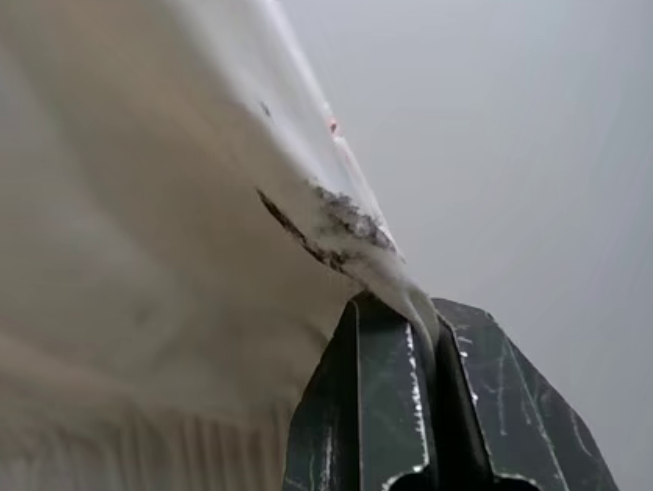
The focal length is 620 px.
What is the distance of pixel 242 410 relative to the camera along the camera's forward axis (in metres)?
0.103

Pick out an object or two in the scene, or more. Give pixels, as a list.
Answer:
- shorts (72, 277)

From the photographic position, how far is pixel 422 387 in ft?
0.218

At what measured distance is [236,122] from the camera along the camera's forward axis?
0.239ft

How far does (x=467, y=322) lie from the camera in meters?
0.073

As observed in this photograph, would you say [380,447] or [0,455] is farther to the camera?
[0,455]

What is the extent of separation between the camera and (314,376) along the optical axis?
73 millimetres

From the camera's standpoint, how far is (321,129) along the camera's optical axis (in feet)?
0.237

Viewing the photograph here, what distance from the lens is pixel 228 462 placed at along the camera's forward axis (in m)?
0.103

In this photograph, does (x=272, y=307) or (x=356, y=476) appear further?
(x=272, y=307)

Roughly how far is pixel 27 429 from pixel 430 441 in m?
0.085

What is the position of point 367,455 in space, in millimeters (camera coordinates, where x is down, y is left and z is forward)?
(21, -4, 60)

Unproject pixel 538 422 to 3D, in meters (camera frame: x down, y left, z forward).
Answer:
(0.018, -0.022, 0.062)

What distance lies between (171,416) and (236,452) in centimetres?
1.4

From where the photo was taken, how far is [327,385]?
6.9 cm

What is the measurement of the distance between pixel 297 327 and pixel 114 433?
43 mm
